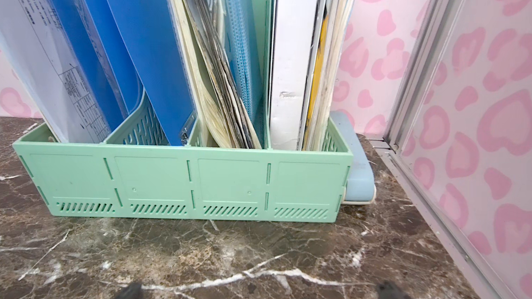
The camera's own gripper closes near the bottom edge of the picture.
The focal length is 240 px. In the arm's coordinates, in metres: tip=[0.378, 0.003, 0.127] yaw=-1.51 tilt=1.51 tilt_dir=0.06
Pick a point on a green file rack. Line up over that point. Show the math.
Green file rack: at (180, 184)
Spot straight below the gripper: below the image
Error right in the image: about -0.083 m
Error up in the image: about 0.146 m
Image right, in the arm's axes = (cos(yaw), sin(yaw)) = (cos(-1.51), sin(-1.51)) = (0.061, -0.998)
Image up, in the arm's axes = (-sin(yaw), cos(yaw)) = (0.998, 0.061)
Move = error right * image right + error up * image up = -0.083 * (0.061, -0.998) + 0.146 * (0.998, 0.061) = (0.141, 0.092) m
Target = tip + move = (0.378, 0.003) + (0.141, 0.092) = (0.519, 0.095) m
Length of the move = sqrt(0.141^2 + 0.092^2) = 0.168 m
Lined up to begin with (within 0.02 m)? 0.168 >= 0.02, so no
